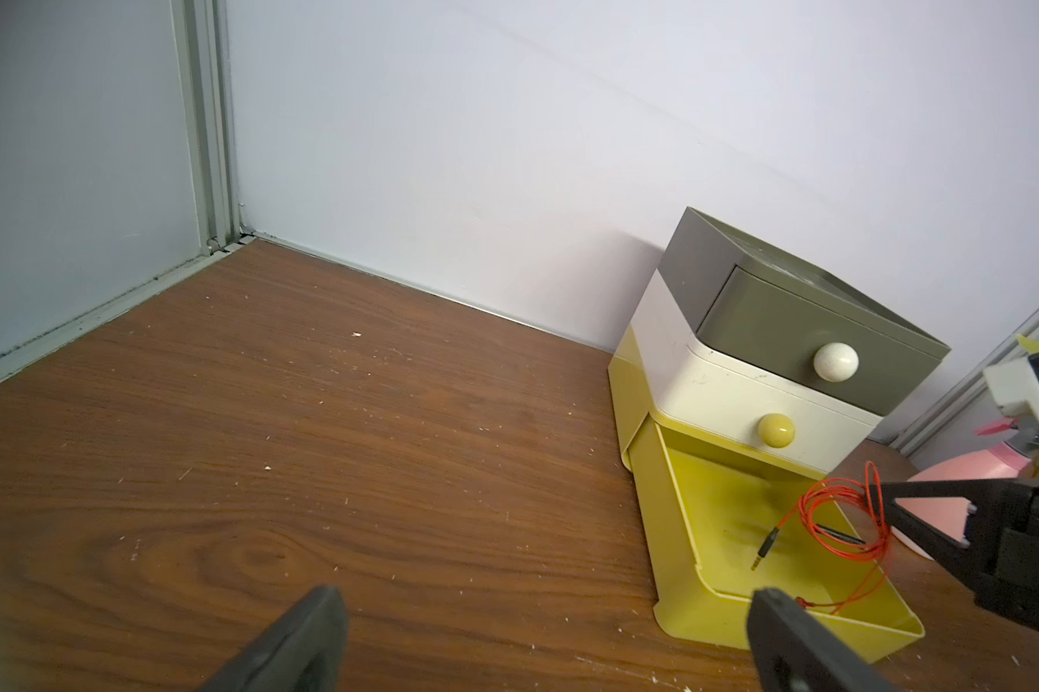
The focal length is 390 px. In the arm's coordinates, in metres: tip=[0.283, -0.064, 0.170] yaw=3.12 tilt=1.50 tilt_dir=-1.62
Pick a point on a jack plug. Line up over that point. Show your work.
Jack plug: at (766, 547)
Where the gripper would land: below the picture
Gap right in the picture: about 0.253 m
Gap up in the picture: about 0.170 m
Picture right, in the arm's axes = (cos(yaw), sin(yaw)) = (cos(3.12), sin(3.12)) = (-1.000, 0.022)
Picture up, in the arm's axes = (-sin(yaw), cos(yaw)) = (-0.022, -1.000)
Move = gap right * picture right + gap up * picture up = 0.253 * (-1.000, 0.022) + 0.170 * (-0.022, -1.000) = (-0.257, -0.164) m
New position = tip + move = (0.283, -0.064) + (-0.257, -0.164) = (0.026, -0.228) m
Length of the move = sqrt((-0.257)^2 + (-0.164)^2) = 0.305 m
Already lined up (within 0.02 m)? 0.305 >= 0.02, so no
